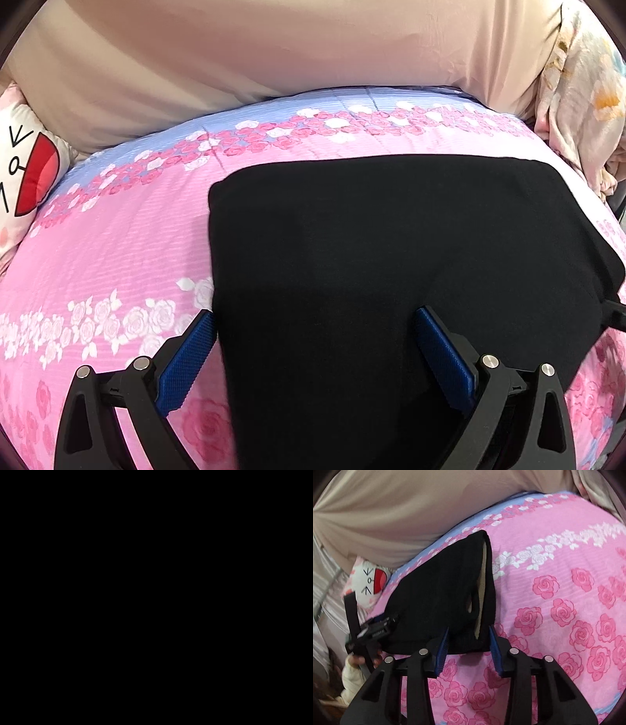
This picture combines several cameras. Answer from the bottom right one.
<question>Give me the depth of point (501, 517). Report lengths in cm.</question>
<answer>32.6 centimetres</answer>
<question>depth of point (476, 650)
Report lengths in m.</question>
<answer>0.125 metres</answer>
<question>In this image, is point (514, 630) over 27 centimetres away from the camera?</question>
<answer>no</answer>
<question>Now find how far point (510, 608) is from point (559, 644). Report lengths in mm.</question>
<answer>75 millimetres</answer>
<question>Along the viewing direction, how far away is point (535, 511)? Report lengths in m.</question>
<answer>0.255 metres</answer>
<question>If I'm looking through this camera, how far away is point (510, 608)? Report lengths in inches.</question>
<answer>5.6 inches</answer>
